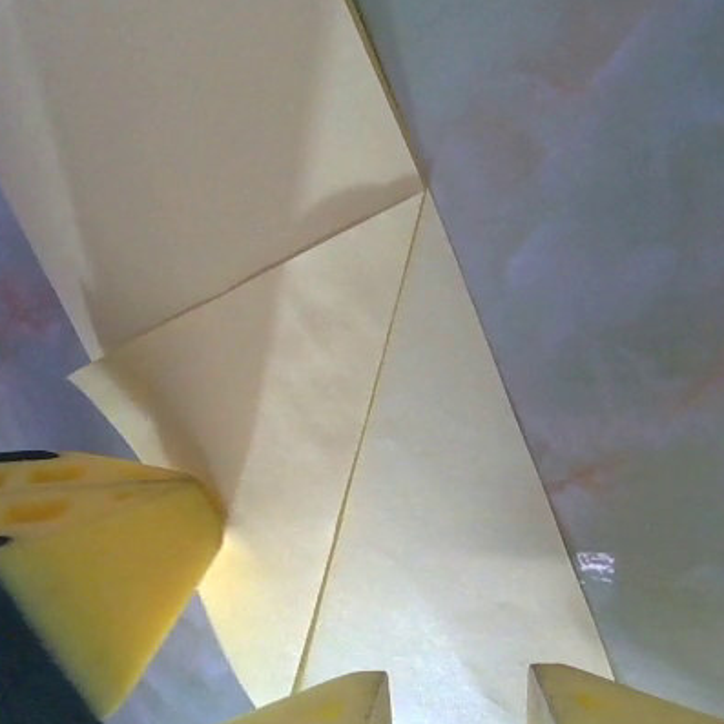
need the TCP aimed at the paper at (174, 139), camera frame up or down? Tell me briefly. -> Up from the camera's view.
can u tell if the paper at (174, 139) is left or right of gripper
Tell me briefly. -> For the paper at (174, 139), it's left.
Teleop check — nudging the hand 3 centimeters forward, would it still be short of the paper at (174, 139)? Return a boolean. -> true
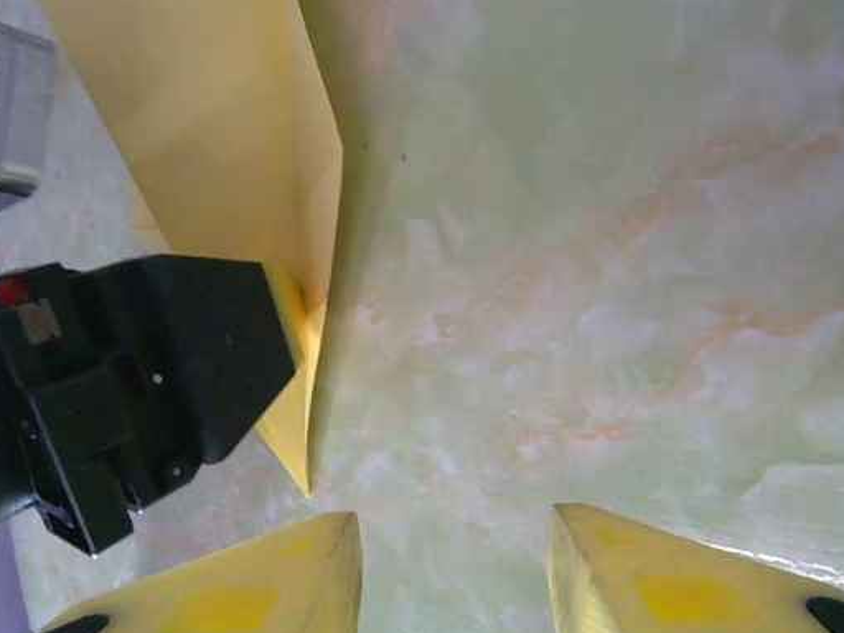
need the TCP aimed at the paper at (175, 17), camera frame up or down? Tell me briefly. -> Up from the camera's view.
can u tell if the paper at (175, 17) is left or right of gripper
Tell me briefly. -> For the paper at (175, 17), it's left.
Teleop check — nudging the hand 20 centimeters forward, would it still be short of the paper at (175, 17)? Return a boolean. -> false
